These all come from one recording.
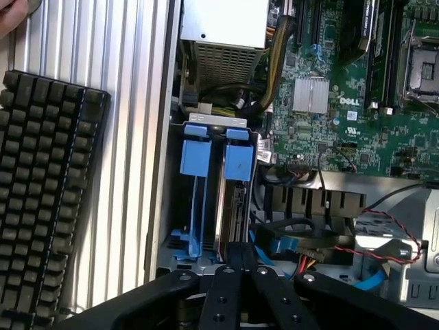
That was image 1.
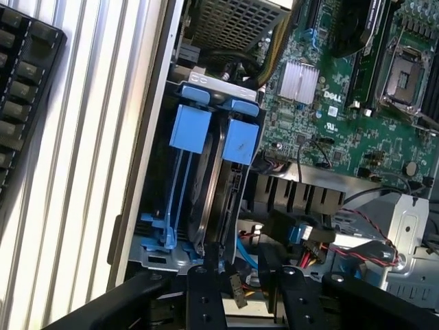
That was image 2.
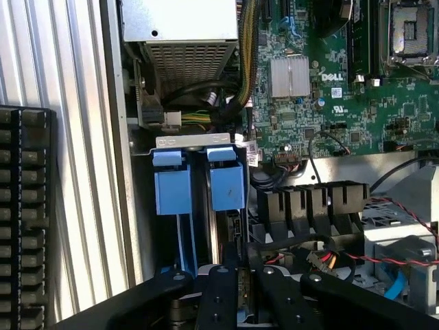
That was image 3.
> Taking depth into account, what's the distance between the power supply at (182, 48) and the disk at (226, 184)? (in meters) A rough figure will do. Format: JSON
{"value_m": 0.08}
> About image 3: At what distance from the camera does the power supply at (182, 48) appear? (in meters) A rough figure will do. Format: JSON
{"value_m": 0.16}
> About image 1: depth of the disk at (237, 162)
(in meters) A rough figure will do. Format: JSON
{"value_m": 0.21}
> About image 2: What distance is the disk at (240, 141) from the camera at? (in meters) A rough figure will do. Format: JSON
{"value_m": 0.17}
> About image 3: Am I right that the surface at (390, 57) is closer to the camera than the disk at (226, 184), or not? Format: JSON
{"value": false}
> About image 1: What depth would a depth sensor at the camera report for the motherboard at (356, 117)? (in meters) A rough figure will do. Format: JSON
{"value_m": 0.35}
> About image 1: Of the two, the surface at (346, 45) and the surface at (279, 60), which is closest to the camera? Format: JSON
{"value": "surface at (279, 60)"}
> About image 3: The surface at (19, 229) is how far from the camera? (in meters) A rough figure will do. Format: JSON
{"value_m": 0.28}
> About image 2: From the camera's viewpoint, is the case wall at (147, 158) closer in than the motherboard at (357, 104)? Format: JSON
{"value": true}
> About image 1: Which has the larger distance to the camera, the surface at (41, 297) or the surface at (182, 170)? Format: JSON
{"value": "surface at (41, 297)"}
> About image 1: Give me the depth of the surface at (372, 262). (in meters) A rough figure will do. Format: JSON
{"value_m": 0.25}
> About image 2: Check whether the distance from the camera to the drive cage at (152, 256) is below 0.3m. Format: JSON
{"value": true}
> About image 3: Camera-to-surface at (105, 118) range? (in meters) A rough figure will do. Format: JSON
{"value_m": 0.31}
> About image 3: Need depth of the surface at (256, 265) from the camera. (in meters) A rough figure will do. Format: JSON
{"value_m": 0.11}
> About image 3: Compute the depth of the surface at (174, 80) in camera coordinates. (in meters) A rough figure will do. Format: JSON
{"value_m": 0.23}
